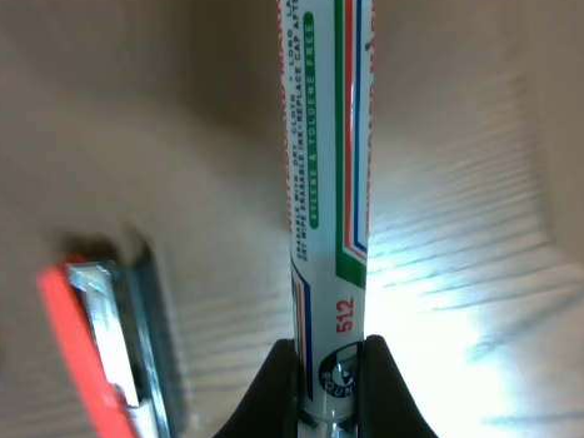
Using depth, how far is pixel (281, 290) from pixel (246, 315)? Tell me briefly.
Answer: Pixel (246, 315) lies at a distance from pixel (281, 290) of about 0.021 m.
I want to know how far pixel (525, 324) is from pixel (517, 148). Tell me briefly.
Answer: The actual distance between pixel (525, 324) and pixel (517, 148) is close to 0.084 m.
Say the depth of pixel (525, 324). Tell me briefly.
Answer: The camera is separated from pixel (525, 324) by 0.185 m.
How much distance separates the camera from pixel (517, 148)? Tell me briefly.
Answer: The range from the camera to pixel (517, 148) is 0.164 m.
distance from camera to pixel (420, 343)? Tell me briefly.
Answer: Along the camera's viewing axis, pixel (420, 343) is 0.189 m out.
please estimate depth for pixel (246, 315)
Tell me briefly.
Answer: The range from the camera to pixel (246, 315) is 0.189 m.
